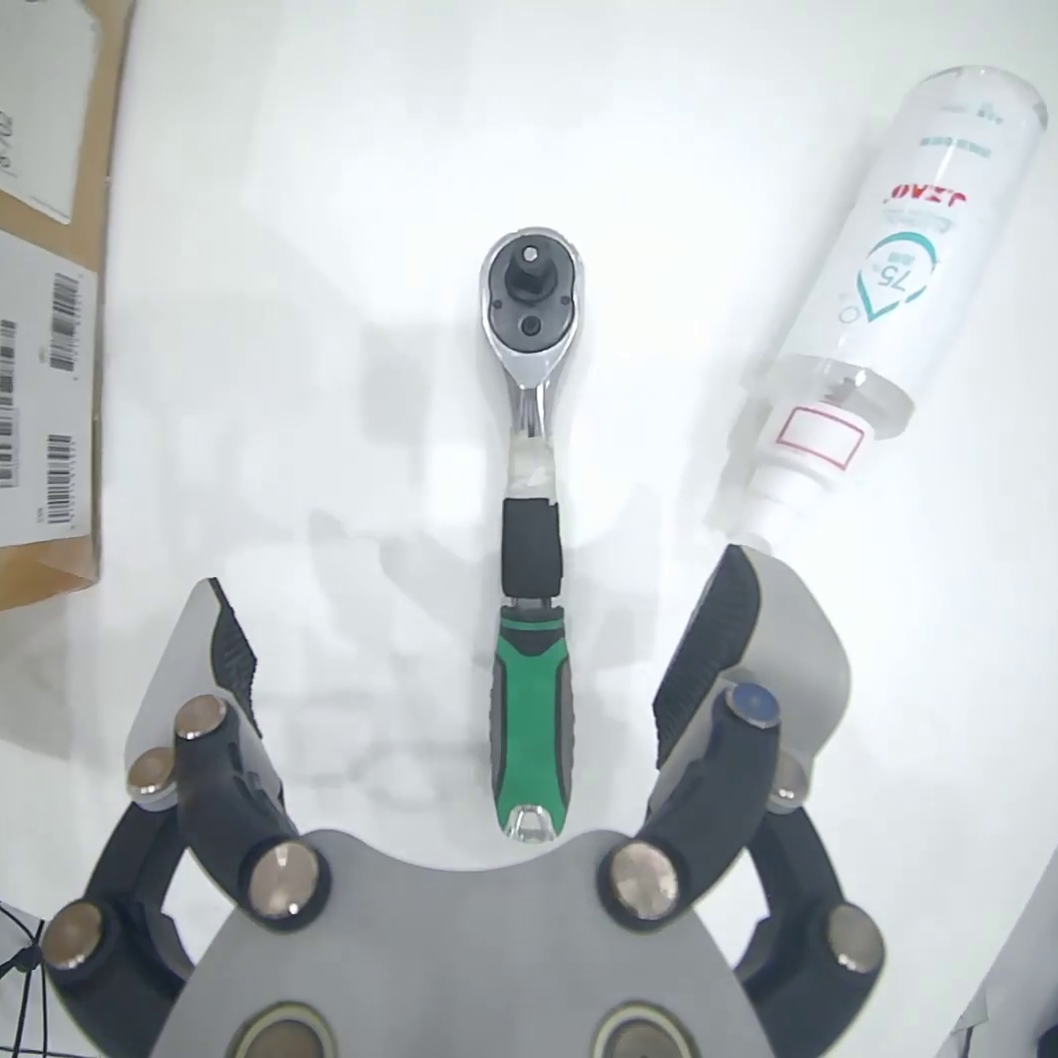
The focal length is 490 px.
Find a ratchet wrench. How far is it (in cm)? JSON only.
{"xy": [529, 543], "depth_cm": 15.6}
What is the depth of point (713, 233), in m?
0.157
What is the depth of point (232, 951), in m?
0.054
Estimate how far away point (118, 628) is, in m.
0.204
